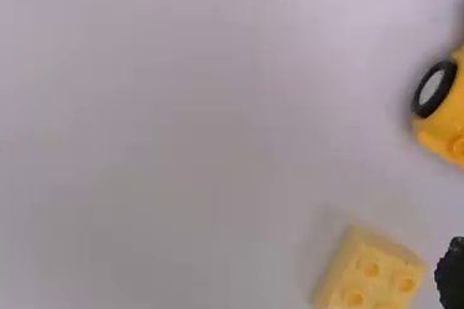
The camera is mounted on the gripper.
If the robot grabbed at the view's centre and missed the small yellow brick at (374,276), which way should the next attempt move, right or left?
Right.
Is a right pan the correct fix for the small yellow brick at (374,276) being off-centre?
Yes.
